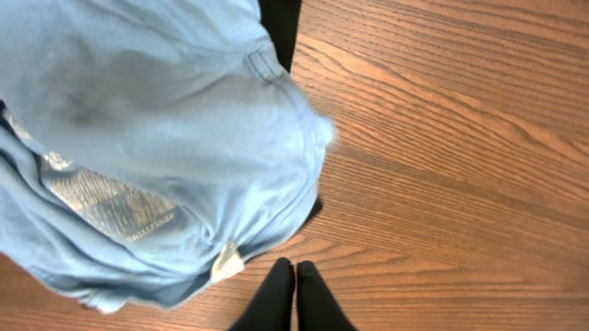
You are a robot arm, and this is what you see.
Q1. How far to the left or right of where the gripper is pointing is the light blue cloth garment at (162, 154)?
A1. Left by 0.091 metres.

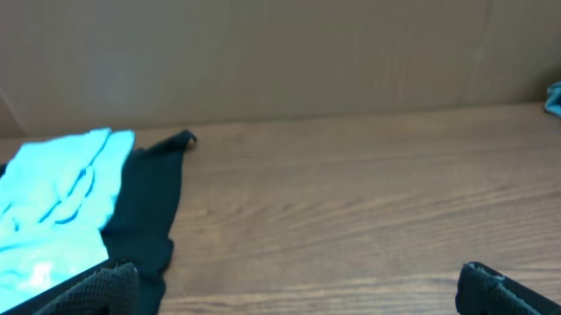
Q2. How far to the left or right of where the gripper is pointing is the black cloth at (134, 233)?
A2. Left by 0.170 metres.

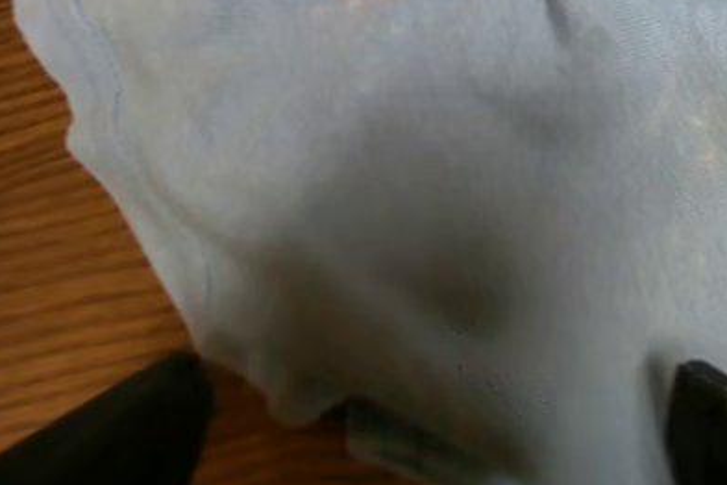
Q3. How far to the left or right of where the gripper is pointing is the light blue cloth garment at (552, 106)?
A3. Right by 0.023 metres.

